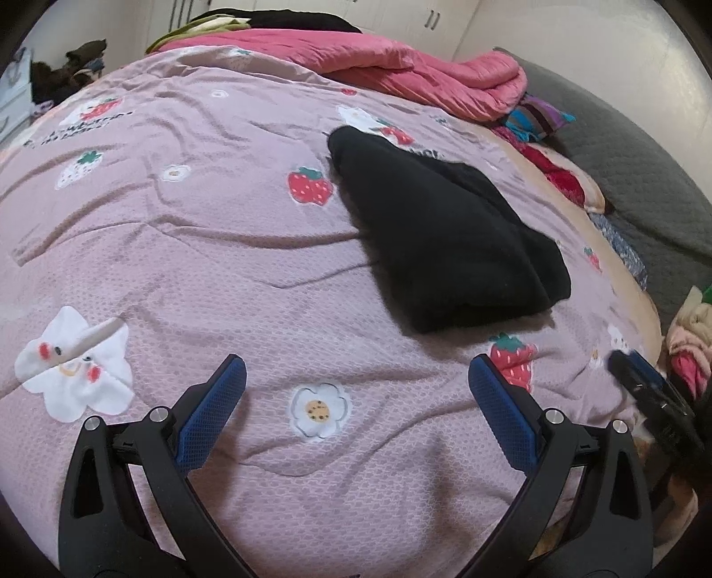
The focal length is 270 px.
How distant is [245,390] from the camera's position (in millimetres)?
123

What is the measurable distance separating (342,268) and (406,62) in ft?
3.370

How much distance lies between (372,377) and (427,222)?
0.358 ft

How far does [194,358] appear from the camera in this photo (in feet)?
0.406

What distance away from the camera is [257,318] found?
0.515 ft

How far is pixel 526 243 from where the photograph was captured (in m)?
0.216

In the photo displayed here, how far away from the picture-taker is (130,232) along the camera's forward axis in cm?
16.1

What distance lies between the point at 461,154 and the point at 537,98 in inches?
49.15

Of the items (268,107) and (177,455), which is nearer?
(177,455)

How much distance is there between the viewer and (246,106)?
352 mm

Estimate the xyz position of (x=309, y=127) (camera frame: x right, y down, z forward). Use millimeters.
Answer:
(-70, -234, 360)

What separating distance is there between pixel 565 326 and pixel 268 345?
29.4cm

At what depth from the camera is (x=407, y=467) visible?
12.0 cm

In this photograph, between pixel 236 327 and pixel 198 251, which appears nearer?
pixel 236 327

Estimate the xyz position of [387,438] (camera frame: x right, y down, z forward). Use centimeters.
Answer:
(1.7, 8.3, 12.9)

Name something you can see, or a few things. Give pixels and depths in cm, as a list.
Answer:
- printed daisy [318, 409]: 13.0 cm
- bedspread [214, 276]: 16.8 cm

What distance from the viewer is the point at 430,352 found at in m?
0.172

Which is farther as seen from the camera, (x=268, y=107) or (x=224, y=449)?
(x=268, y=107)
